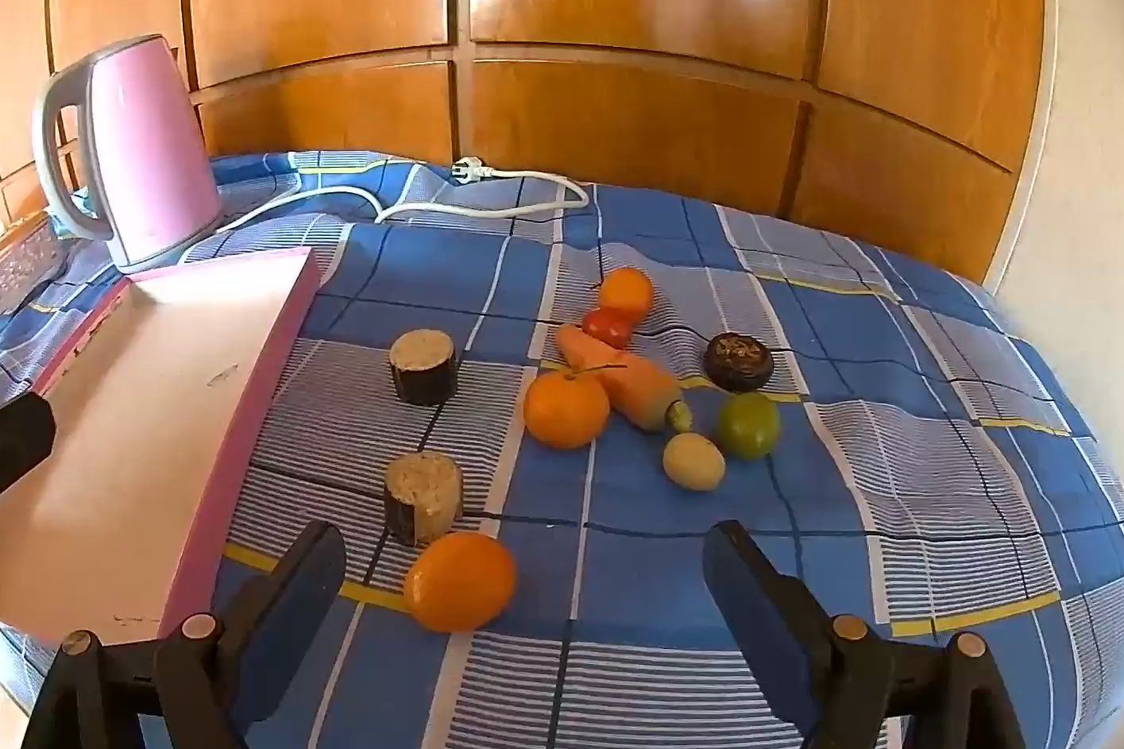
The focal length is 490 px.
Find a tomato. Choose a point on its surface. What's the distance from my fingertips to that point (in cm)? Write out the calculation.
Where the fingertips would meet: pixel (528, 518), depth ≈ 12.9 cm
Tomato: pixel (608, 327), depth ≈ 28.4 cm
Forward = object depth − fingertip depth = 28.4 − 12.9 = 15.5 cm
Right of the fingertips ≈ 4.8 cm
Down from the fingertips ≈ -7.0 cm
Distance = √(forward² + right² + down²) = √(15.5² + 4.8² + (-7.0)²) = 17.7 cm
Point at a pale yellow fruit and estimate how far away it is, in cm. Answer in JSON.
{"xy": [693, 462], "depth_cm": 20.5}
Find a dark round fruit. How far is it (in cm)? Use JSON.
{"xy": [739, 357], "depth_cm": 26.2}
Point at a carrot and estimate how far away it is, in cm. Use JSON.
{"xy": [626, 379], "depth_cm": 23.9}
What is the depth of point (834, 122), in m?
0.416
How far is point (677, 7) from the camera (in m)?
0.374
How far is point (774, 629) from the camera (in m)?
0.070
